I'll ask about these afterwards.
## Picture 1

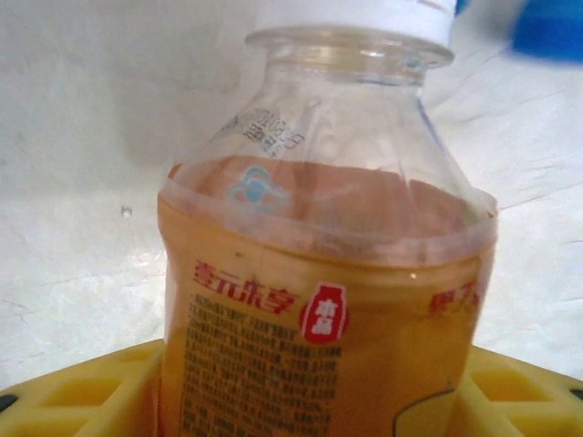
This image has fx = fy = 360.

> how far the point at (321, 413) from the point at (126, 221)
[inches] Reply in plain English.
About 4.7 inches apart.
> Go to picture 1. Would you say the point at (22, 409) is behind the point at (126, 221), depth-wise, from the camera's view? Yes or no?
no
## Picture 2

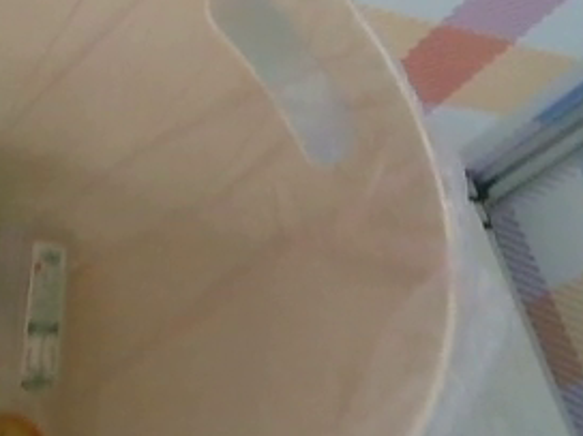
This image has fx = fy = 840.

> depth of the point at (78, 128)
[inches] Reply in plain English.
Its depth is about 15.9 inches.
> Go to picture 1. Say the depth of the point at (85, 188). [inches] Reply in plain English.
Close to 5.4 inches.
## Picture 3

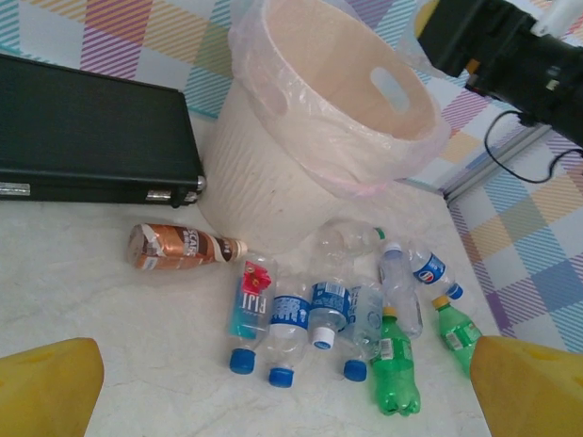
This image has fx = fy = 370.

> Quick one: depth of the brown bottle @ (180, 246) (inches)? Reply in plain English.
It's roughly 18.5 inches from the lens.
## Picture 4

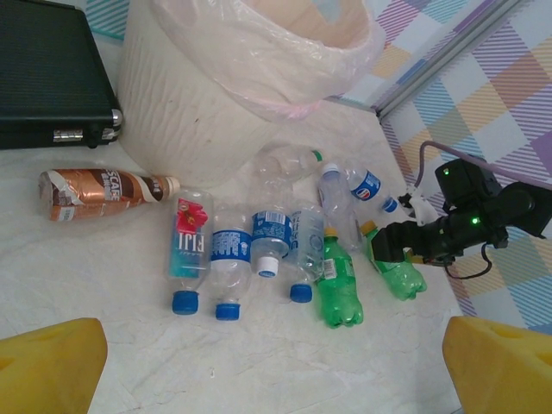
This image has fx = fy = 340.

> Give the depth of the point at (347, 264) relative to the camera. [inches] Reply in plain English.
21.0 inches, roughly.
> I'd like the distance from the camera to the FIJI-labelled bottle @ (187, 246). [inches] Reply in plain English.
Roughly 16.5 inches.
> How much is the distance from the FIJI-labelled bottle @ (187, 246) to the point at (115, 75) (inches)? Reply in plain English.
Around 12.8 inches.
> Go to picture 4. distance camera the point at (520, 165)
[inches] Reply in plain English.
It's roughly 28.7 inches from the lens.
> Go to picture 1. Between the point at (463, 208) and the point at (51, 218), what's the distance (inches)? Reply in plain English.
It's about 6.3 inches.
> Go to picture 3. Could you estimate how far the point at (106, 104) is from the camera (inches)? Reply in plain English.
The depth is 20.7 inches.
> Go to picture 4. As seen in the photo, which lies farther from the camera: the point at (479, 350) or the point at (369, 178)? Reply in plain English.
The point at (369, 178), by depth.
